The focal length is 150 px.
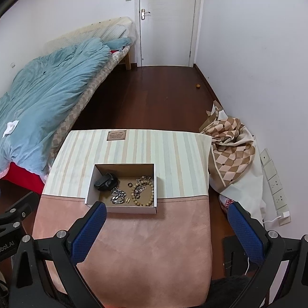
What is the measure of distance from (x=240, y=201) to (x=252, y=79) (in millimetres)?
778

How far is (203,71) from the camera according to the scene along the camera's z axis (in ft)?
5.64

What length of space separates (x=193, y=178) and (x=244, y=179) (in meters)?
0.48

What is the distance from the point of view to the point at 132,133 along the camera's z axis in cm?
55.7

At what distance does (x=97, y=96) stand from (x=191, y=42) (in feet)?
5.37

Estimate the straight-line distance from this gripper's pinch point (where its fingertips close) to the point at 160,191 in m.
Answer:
0.29

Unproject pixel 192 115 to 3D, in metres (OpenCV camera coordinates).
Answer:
(0.356, -0.361, 1.311)

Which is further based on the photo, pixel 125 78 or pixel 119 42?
pixel 125 78

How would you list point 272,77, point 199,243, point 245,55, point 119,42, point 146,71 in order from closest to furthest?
point 199,243 < point 272,77 < point 245,55 < point 119,42 < point 146,71

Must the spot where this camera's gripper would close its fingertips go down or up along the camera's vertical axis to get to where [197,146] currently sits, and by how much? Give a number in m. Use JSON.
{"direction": "up", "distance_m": 0.069}

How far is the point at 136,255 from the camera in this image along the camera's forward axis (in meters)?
0.31

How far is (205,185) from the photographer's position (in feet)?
1.37

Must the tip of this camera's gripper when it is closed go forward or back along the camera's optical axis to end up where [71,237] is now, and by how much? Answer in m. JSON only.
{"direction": "back", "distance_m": 0.063}

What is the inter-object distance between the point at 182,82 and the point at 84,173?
1722mm

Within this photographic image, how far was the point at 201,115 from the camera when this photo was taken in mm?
1318

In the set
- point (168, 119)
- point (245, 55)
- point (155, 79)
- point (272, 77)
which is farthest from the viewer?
point (155, 79)

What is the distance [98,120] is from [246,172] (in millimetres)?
1307

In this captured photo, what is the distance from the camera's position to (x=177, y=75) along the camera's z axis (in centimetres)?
190.1

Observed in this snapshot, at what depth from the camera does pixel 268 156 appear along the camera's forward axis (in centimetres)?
63.0

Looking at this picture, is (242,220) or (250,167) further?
(250,167)

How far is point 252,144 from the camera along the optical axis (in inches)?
26.55

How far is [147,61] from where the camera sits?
2.09 meters

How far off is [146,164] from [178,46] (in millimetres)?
2276

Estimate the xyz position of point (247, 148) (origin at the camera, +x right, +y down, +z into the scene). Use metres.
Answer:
(0.523, -0.036, 0.702)

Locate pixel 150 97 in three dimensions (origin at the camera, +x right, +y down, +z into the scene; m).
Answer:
(-0.048, -0.620, 1.519)

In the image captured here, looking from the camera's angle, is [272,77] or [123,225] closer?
[123,225]

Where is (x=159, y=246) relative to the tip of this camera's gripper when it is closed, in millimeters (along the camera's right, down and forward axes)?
(-3, 192, 192)
